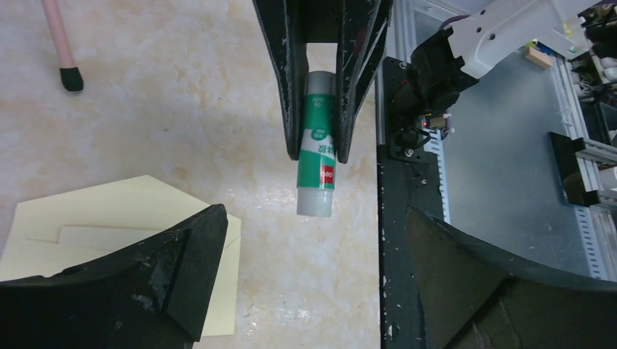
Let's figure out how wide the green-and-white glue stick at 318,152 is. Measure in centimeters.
about 1.6 centimetres
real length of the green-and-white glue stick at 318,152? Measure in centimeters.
about 7.2 centimetres
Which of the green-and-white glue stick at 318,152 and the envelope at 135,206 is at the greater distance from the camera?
the envelope
